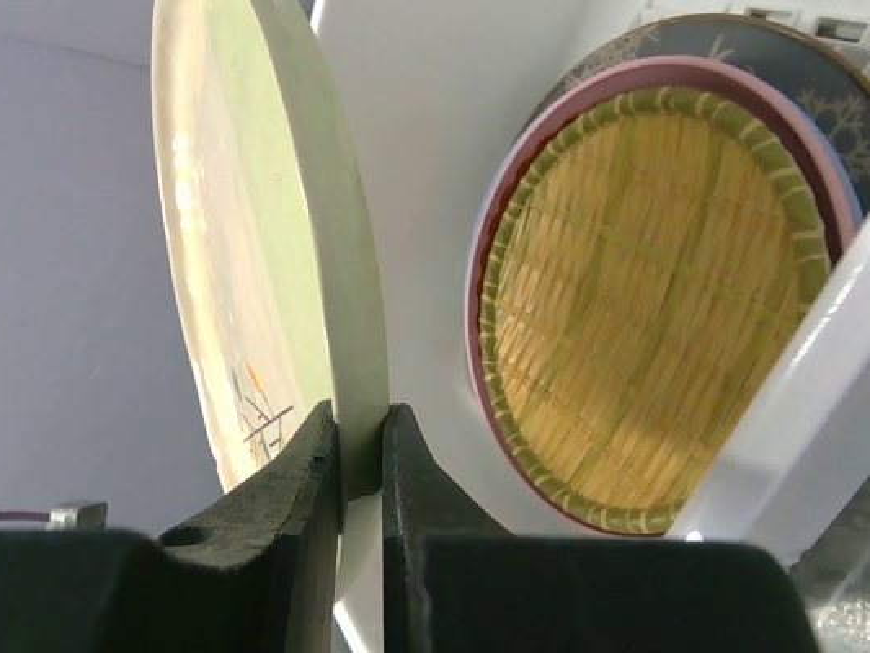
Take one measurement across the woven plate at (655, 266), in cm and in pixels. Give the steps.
True size ≈ 18.1 cm
Edge pixels: (517, 468), (745, 112)
Apparent size = √((745 - 517)² + (468 - 112)²) = 423 px
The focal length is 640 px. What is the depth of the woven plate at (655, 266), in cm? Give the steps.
Distance from the camera = focal length · true size / apparent size = 640 · 18.1 / 423 = 27.4 cm
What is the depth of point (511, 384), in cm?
33.1
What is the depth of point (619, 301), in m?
0.28
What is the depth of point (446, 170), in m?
0.37
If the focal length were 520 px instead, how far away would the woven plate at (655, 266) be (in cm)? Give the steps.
Distance from the camera = focal length · true size / apparent size = 520 · 18.1 / 423 = 22.3 cm
